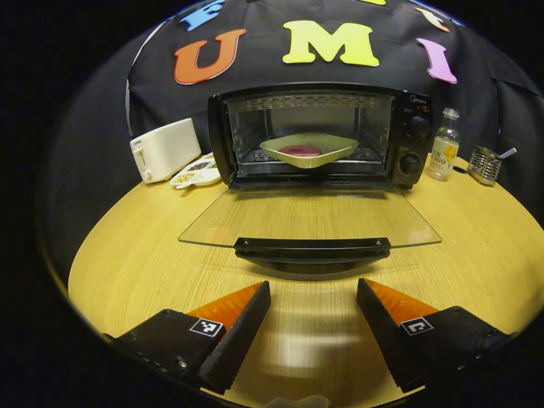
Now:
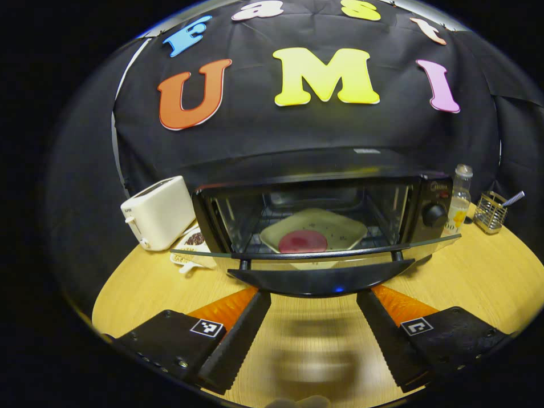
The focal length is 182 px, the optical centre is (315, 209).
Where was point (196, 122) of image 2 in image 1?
[209, 76]
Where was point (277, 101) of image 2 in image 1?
[284, 60]
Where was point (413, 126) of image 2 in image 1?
[410, 88]
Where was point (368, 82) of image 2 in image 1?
[369, 49]
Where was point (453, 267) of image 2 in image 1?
[445, 196]
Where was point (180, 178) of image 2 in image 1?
[189, 119]
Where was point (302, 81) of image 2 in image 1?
[308, 45]
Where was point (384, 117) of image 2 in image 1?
[382, 77]
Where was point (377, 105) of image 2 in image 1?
[376, 68]
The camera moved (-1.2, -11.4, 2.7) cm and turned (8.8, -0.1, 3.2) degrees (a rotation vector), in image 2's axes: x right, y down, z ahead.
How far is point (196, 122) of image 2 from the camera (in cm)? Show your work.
Same point in image 1: (209, 76)
Lens distortion: too large to triangulate
Depth by eye ≈ 41.0 cm
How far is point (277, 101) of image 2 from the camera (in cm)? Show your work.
Same point in image 1: (284, 60)
Lens distortion: too large to triangulate
Depth by eye ≈ 42.5 cm
